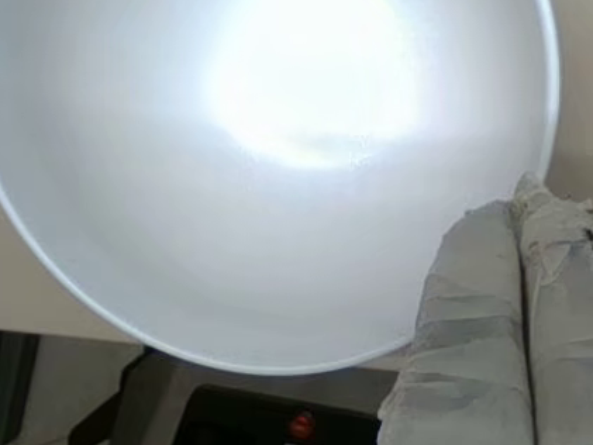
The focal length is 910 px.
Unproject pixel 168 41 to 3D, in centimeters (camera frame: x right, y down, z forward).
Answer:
(-2.8, -4.2, 22.0)

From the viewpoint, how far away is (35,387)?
4.749 ft

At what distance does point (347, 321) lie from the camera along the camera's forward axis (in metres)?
0.189

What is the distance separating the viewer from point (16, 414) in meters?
1.435

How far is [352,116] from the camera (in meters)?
0.223

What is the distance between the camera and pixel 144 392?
110.0 cm

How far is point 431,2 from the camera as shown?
20.6 centimetres

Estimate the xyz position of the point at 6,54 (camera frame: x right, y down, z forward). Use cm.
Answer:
(-5.7, -3.4, 19.7)

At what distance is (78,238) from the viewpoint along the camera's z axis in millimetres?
202

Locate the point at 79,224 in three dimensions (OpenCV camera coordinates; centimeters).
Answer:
(-4.5, 0.1, 20.5)

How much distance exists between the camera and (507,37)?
0.591 ft

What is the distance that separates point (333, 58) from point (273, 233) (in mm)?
45

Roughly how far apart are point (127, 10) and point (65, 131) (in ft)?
0.099

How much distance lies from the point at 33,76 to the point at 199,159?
42 millimetres

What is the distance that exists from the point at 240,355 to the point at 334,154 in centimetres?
6.0

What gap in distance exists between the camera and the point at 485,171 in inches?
7.78

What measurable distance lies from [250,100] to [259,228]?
33mm
